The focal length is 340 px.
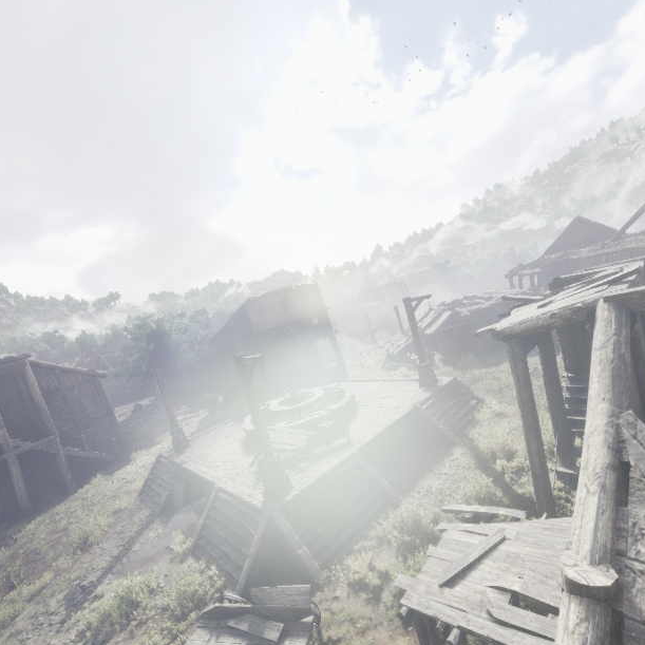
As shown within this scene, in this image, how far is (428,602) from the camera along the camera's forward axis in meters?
6.23

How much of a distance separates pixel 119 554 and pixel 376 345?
39.3 metres

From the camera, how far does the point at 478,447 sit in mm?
13462

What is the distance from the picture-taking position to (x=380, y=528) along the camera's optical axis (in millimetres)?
10488

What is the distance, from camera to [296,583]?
30.3 feet

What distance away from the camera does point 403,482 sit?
41.1 ft

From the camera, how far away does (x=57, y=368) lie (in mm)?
24397

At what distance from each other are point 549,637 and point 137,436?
30936 mm

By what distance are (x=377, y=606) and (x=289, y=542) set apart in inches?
110

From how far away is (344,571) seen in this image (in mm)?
8975

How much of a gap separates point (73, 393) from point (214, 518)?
19756 mm

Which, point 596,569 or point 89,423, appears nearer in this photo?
point 596,569

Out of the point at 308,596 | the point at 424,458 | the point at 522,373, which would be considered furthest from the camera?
the point at 424,458

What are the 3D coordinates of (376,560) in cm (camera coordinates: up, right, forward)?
(-660, 149, 929)

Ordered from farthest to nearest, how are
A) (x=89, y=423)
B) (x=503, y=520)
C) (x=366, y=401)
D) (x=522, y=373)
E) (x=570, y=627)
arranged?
(x=89, y=423) > (x=366, y=401) > (x=503, y=520) > (x=522, y=373) > (x=570, y=627)

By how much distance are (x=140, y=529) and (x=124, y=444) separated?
15.3 m

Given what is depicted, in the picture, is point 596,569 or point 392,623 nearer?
point 596,569

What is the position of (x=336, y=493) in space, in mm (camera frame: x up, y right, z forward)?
(-5735, 454, 11205)

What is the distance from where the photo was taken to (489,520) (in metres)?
7.87

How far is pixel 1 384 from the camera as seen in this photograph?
21.4m

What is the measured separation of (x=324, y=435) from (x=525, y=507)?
7062mm

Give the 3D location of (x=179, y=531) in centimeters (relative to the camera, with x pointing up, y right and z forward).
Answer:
(-826, -562, 1311)

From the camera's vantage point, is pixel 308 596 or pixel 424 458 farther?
pixel 424 458
